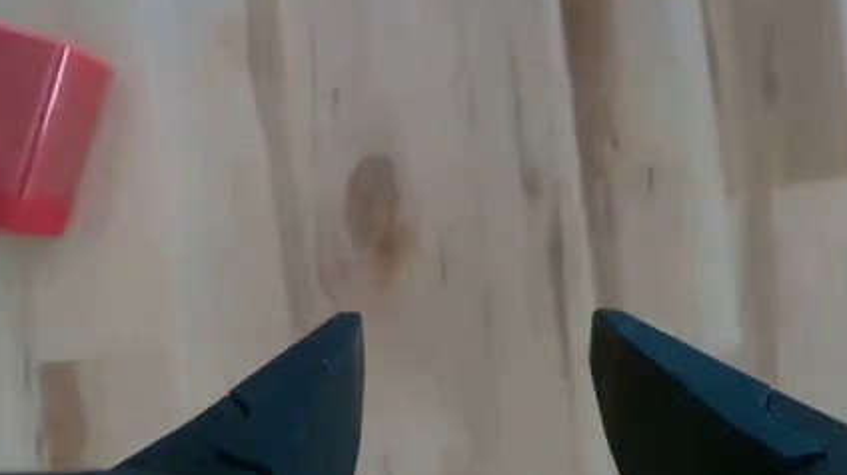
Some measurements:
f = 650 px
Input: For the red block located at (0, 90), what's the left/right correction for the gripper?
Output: left 129 millimetres
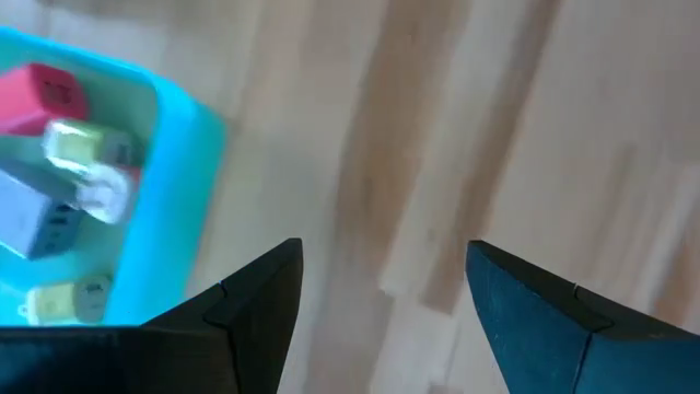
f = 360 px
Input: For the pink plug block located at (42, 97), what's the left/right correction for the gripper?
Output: left 195 millimetres
